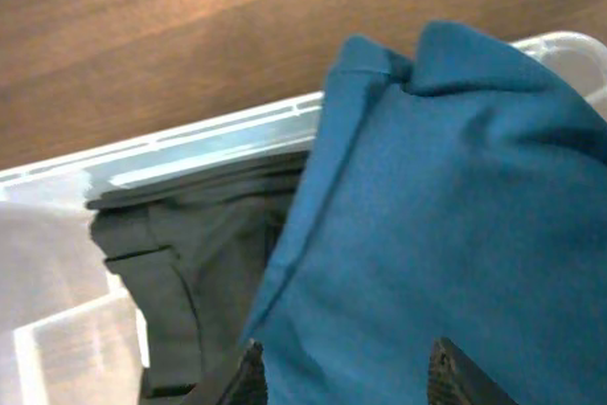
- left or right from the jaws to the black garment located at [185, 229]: left
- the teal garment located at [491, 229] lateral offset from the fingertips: 62 mm to the right
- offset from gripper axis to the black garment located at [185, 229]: 112 mm to the left / 69 mm down
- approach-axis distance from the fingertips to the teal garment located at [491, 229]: 94 mm
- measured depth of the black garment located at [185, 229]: 292 mm
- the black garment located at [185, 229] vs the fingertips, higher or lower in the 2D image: higher
